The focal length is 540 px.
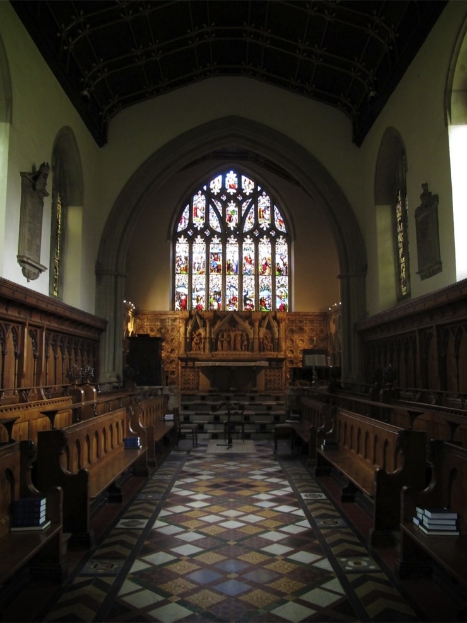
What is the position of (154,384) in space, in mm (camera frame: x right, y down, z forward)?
(-2186, 2036, 14906)

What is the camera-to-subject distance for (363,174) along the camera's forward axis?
13.9 metres

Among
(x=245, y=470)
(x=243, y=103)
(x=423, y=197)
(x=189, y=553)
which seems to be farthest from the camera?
(x=243, y=103)

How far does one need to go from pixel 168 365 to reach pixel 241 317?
2.90 m

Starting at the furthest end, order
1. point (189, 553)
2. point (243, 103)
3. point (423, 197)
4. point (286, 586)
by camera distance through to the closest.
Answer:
point (243, 103) → point (423, 197) → point (189, 553) → point (286, 586)

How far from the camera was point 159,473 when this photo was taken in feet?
25.0

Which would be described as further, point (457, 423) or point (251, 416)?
point (251, 416)

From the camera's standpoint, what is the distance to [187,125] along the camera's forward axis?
560 inches

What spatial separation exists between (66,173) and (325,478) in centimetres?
908

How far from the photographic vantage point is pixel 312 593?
11.3ft

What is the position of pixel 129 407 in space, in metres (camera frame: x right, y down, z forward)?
(-1.46, 1.35, 7.55)

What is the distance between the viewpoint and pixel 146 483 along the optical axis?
275 inches

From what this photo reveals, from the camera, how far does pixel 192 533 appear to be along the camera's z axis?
4.80 m

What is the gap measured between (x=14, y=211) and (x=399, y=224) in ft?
27.7

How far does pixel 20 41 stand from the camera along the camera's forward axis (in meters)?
8.66

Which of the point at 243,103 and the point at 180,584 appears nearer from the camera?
the point at 180,584

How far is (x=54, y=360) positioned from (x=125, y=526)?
6.08m

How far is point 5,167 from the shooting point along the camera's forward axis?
8.22 metres

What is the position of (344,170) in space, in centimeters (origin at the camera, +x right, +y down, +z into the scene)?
(291, -369, 1406)

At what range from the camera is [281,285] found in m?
19.1

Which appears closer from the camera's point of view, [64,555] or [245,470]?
[64,555]

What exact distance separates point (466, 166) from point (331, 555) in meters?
6.78

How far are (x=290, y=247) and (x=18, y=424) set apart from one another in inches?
576
